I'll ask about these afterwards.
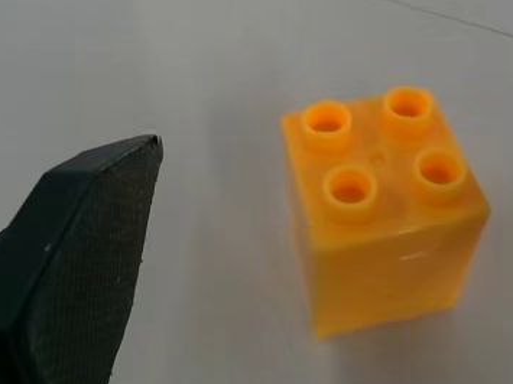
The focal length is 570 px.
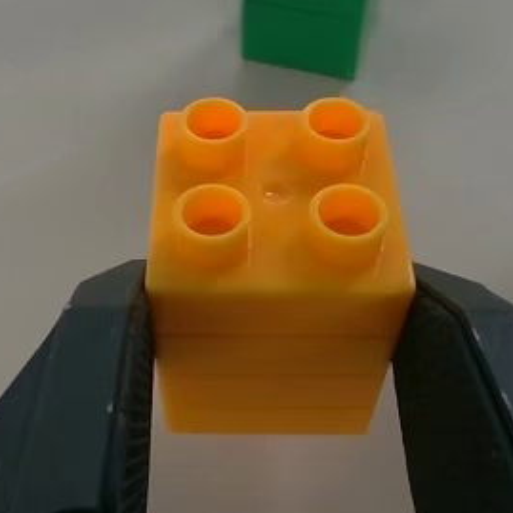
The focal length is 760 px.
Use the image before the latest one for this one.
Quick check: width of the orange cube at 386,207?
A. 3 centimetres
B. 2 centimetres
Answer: A.
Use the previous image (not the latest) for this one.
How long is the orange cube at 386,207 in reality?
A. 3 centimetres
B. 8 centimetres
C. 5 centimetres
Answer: C.
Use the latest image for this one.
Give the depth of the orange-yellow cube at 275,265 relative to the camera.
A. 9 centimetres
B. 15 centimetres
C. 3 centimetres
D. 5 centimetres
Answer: A.
